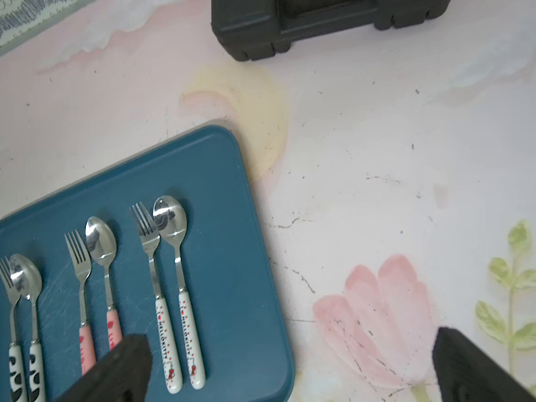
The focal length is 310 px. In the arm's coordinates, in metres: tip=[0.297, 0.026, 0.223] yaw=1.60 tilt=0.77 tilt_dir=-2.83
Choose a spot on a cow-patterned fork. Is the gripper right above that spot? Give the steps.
Cow-patterned fork: at (15, 355)
Where the gripper would land: (346, 293)
Gap right in the image ≈ -0.370 m
Gap up in the image ≈ -0.072 m
Image right, in the arm's axes = (cos(yaw), sin(yaw)) = (cos(1.60), sin(1.60)) = (-0.029, 1.000)
Image up, in the arm's axes = (-sin(yaw), cos(yaw)) = (-1.000, -0.029)
Move = gap right · image right + gap up · image up = -0.370 · (-0.029, 1.000) + (-0.072) · (-1.000, -0.029) = (0.083, -0.368) m
Target = tip + move = (0.297, 0.026) + (0.083, -0.368) = (0.380, -0.342) m
Length of the move = √(0.083² + (-0.368)²) = 0.377 m
Lined up (within 0.02 m)? 0.377 ≥ 0.02, so no
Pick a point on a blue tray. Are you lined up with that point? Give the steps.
Blue tray: at (195, 169)
Where the gripper would land: (346, 293)
Gap right in the image ≈ -0.164 m
Gap up in the image ≈ 0.119 m
Image right, in the arm's axes = (cos(yaw), sin(yaw)) = (cos(1.60), sin(1.60)) = (-0.029, 1.000)
Image up, in the arm's axes = (-sin(yaw), cos(yaw)) = (-1.000, -0.029)
Move = gap right · image right + gap up · image up = -0.164 · (-0.029, 1.000) + 0.119 · (-1.000, -0.029) = (-0.114, -0.167) m
Target = tip + move = (0.297, 0.026) + (-0.114, -0.167) = (0.183, -0.141) m
Length of the move = √((-0.114)² + (-0.167)²) = 0.202 m
Lined up (within 0.02 m)? 0.202 ≥ 0.02, so no
